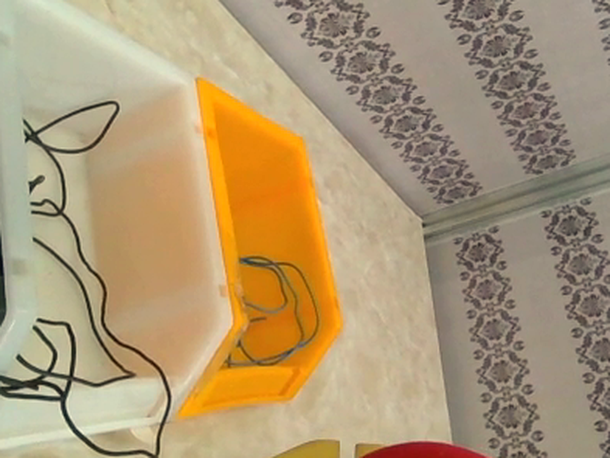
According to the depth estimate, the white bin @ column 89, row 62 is 29.0 cm from the camera.
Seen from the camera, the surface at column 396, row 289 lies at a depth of 74.2 cm.
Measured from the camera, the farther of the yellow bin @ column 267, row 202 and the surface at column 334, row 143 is the surface at column 334, row 143.
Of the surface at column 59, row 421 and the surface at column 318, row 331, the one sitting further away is the surface at column 318, row 331.
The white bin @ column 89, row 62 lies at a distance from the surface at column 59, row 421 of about 16.0 cm.
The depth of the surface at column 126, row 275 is 33.2 cm.
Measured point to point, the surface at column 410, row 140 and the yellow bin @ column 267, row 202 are 38.1 cm apart.
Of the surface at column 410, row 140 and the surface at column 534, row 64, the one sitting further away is the surface at column 410, row 140.
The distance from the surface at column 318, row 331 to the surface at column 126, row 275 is 13.6 cm.
